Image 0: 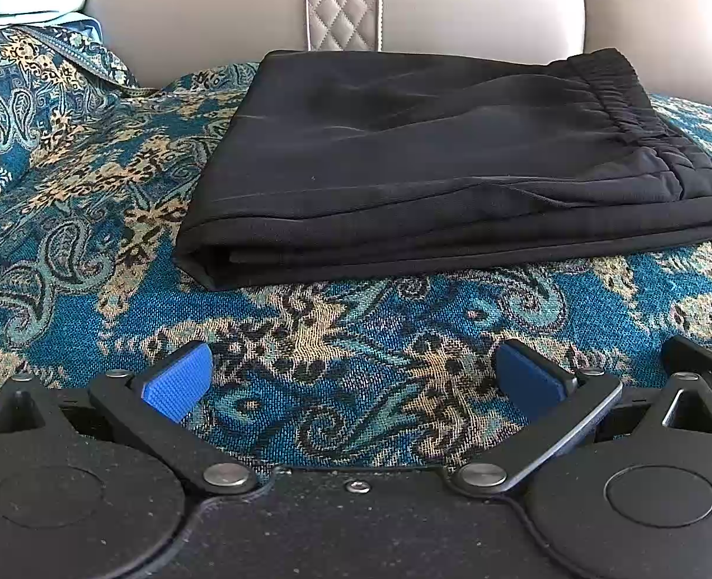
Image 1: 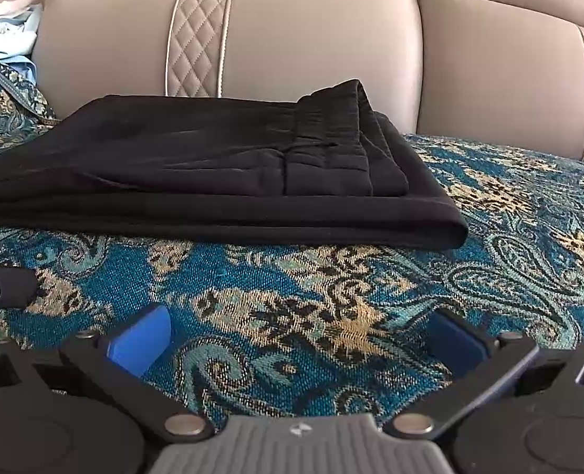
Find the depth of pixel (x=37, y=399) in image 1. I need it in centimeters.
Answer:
5.7 centimetres.
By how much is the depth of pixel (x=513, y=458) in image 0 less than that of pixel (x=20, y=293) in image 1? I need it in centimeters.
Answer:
7.9 centimetres.
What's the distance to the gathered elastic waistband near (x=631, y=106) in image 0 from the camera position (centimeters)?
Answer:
23.5 centimetres.
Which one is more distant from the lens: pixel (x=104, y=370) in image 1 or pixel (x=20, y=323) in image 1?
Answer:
Pixel (x=20, y=323) in image 1.
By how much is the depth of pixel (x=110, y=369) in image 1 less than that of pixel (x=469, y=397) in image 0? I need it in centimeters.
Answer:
7.2 centimetres.
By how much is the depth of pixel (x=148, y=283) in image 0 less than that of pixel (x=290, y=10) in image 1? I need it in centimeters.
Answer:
31.5 centimetres.
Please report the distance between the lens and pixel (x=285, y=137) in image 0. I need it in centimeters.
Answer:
22.7 centimetres.
